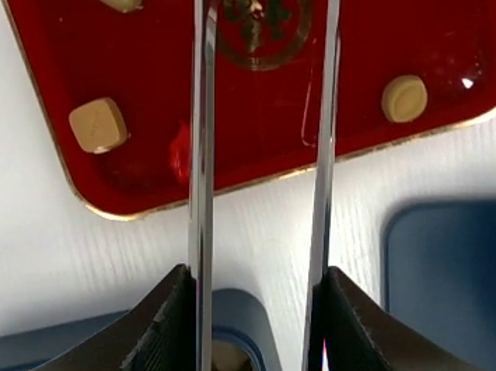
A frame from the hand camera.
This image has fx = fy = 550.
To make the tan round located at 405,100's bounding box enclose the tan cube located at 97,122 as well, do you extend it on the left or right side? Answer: left
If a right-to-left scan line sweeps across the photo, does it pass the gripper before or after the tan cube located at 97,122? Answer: before
